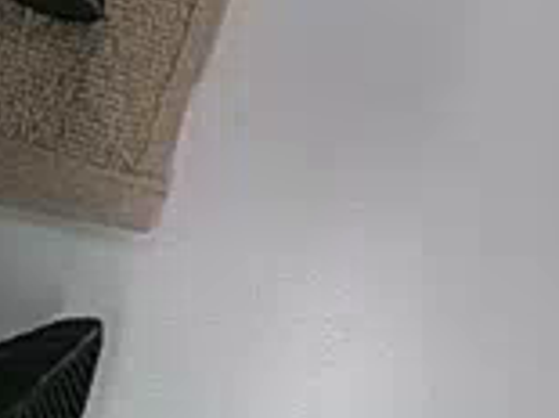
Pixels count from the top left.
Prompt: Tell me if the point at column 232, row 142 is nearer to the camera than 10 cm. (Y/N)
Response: N

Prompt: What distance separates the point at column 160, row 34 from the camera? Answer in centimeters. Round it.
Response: about 21 cm

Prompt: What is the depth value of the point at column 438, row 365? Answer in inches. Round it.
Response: about 10 in

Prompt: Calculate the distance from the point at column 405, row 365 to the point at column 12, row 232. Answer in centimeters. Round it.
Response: about 13 cm

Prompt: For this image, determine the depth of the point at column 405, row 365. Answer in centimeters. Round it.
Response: about 25 cm

